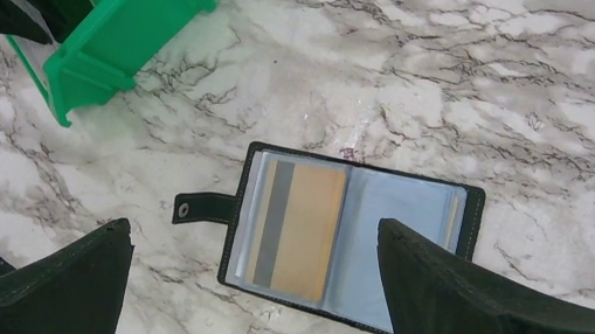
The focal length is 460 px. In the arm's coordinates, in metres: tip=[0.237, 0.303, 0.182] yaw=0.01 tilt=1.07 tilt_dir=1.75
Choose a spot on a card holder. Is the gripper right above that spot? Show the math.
Card holder: at (304, 214)
Where the gripper would land: (336, 240)
Gap right in the image: about -0.021 m
Gap up in the image: about 0.018 m
Image right, in the arm's axes = (cos(yaw), sin(yaw)) = (cos(0.01), sin(0.01)) = (1.000, 0.010)
Image up, in the arm's axes = (-sin(yaw), cos(yaw)) = (-0.010, 1.000)
Move = gap right * image right + gap up * image up = -0.021 * (1.000, 0.010) + 0.018 * (-0.010, 1.000) = (-0.021, 0.018) m
New position = tip + move = (0.237, 0.303) + (-0.021, 0.018) = (0.216, 0.321) m
Length of the move = sqrt((-0.021)^2 + 0.018^2) = 0.028 m
Lined up (within 0.02 m)? 0.028 >= 0.02, so no
